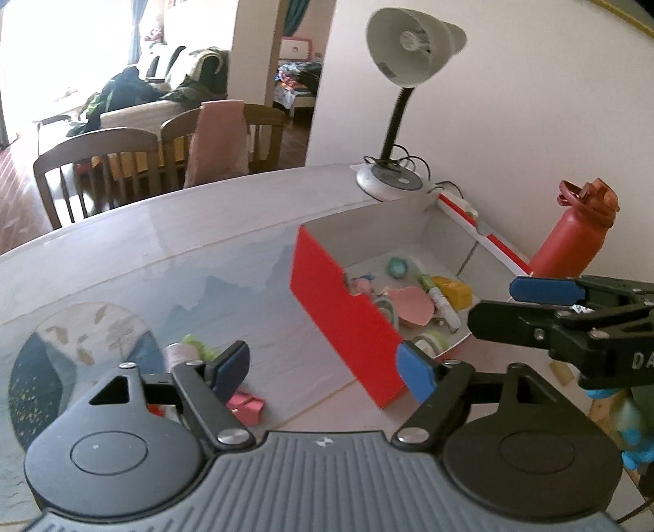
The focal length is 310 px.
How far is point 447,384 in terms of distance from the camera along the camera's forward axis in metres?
0.084

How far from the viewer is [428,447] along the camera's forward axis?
5.5 centimetres

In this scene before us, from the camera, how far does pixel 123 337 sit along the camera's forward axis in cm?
31.2

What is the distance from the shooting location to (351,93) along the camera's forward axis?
0.940m

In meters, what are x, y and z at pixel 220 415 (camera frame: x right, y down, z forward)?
(-0.025, 0.035, 0.066)

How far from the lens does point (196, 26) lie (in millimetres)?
1813

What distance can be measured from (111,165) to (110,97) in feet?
1.613

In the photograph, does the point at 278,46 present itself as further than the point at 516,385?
Yes

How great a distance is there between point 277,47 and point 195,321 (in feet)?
6.750

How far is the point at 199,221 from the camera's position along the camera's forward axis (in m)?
0.485

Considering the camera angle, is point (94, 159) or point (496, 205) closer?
point (496, 205)

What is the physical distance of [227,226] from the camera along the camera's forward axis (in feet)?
1.610

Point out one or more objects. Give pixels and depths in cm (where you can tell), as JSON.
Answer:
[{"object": "open red cardboard box", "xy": [339, 303], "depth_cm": 32.0}, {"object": "desk lamp", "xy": [405, 53], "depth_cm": 39.4}, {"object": "red water bottle", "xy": [572, 242]}, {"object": "pink binder clip", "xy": [245, 405], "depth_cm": 26.9}, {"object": "yellow block", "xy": [454, 291], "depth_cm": 39.0}]

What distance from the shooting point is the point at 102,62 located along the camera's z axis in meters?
2.522

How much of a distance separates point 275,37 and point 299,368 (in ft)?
6.927

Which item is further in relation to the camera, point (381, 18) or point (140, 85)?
point (140, 85)

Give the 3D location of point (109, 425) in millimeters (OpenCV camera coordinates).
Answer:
(-53, 38, 55)

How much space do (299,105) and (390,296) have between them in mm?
3260
